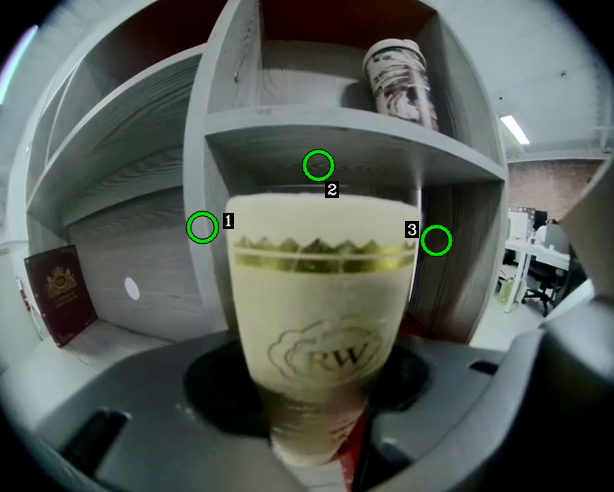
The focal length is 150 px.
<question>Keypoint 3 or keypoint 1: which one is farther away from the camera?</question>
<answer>Keypoint 3.</answer>
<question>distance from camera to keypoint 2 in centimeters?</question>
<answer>12 cm.</answer>
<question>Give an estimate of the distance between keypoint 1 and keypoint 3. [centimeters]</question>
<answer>26 cm.</answer>
